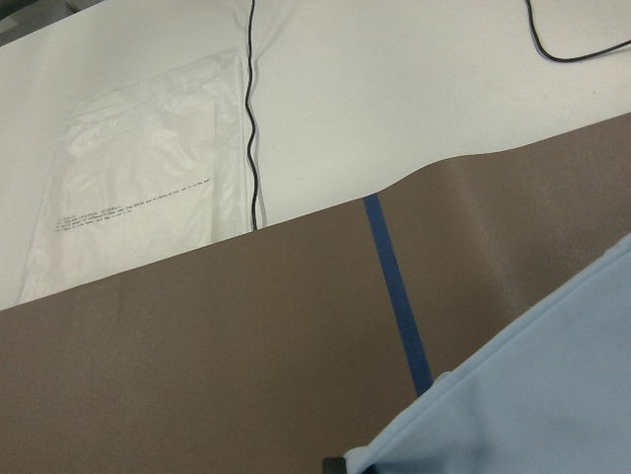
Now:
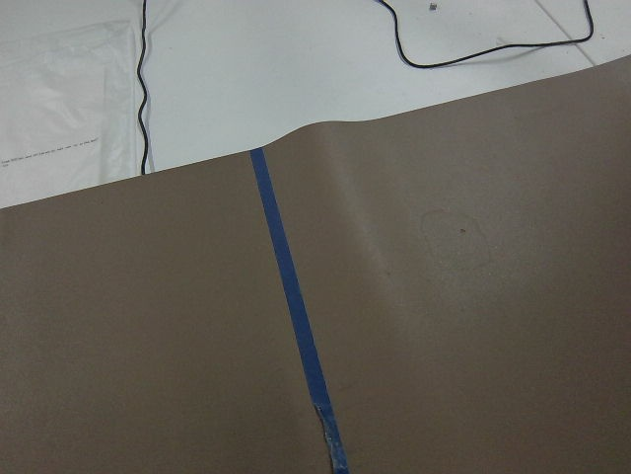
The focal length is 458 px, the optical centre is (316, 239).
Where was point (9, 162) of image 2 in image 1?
[132, 207]
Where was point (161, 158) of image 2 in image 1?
[270, 195]
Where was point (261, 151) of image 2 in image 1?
[377, 197]
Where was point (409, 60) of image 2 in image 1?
[550, 54]
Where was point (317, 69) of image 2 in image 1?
[436, 78]
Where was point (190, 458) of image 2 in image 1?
out of view
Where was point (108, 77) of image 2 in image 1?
[218, 112]
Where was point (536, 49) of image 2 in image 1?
out of view
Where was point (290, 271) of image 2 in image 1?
[418, 354]
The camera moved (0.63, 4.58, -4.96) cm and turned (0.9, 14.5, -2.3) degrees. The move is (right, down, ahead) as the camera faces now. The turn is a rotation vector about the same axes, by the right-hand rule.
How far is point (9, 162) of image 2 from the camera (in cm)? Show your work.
Same point in image 1: (132, 207)
Lens distortion: small
Without the rotation = (132, 207) rotated by (-0.9, -14.5, 2.3) degrees = (-20, 199)
Shift in y = 199 - 162 = 37 px
Pixels from centre = 199 - 239 = -40 px
Depth = (focal length · move down - pixels from centre · move ahead) / shift = (458 · 4.58 - (-40) · (-4.96)) / 37 = (2097.64 - 198.4) / 37 = 1899.24 / 37 = 51.3 cm
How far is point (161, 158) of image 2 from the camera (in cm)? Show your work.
Same point in image 1: (270, 195)
Lens distortion: small
Without the rotation = (270, 195) rotated by (-0.9, -14.5, 2.3) degrees = (149, 196)
Shift in y = 196 - 158 = 38 px
Pixels from centre = 196 - 239 = -43 px
Depth = (focal length · move down - pixels from centre · move ahead) / shift = (458 · 4.58 - (-43) · (-4.96)) / 38 = (2097.64 - 213.28) / 38 = 1884.36 / 38 = 49.6 cm
